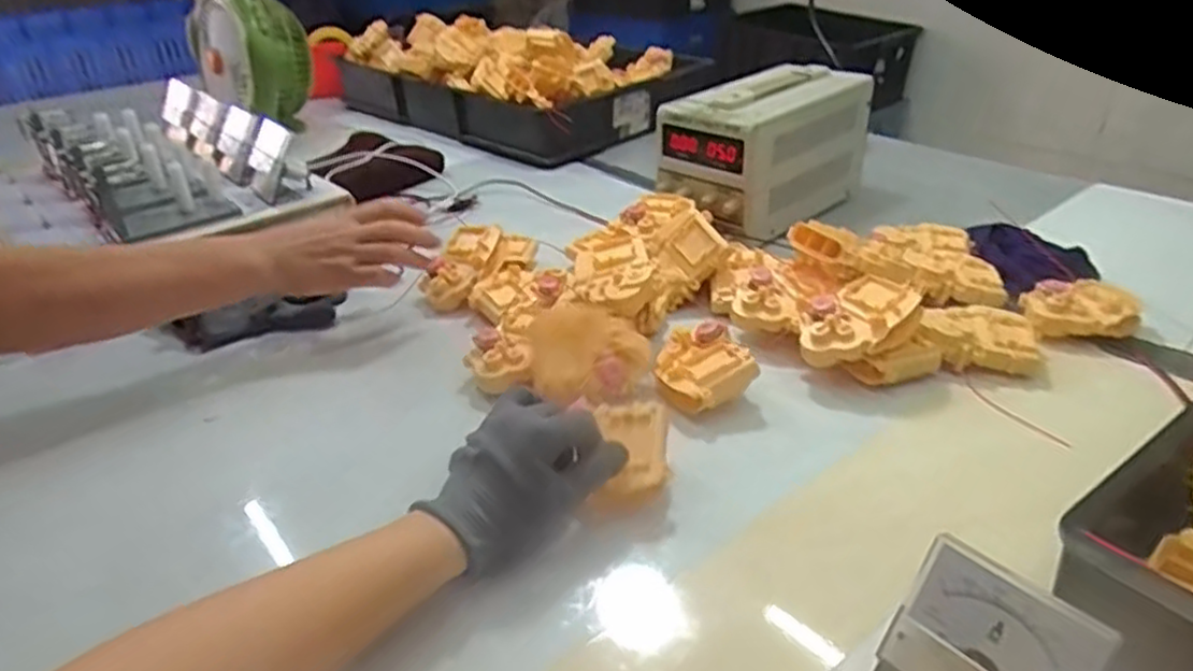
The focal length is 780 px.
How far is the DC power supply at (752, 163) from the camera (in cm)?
93.9
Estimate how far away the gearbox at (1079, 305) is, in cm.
69.6
